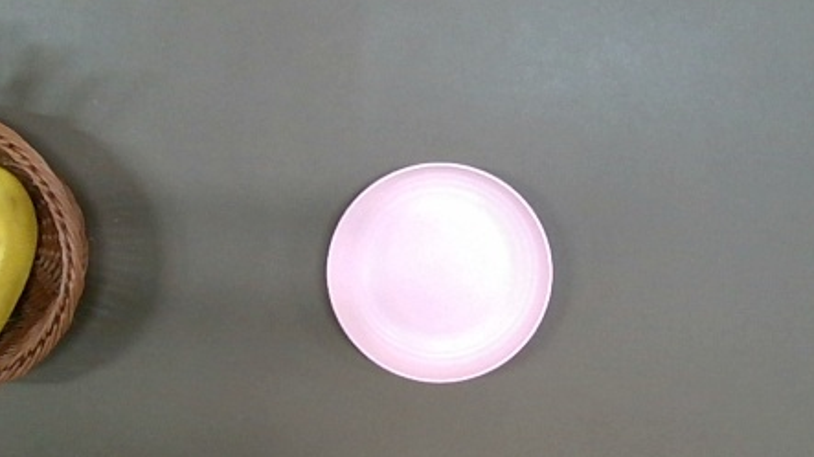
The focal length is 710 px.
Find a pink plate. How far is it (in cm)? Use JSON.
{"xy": [441, 265], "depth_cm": 63.8}
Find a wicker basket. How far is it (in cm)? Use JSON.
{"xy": [45, 311], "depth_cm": 62.0}
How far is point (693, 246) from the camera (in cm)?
64.2
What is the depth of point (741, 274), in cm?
64.6
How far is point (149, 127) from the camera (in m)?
0.624
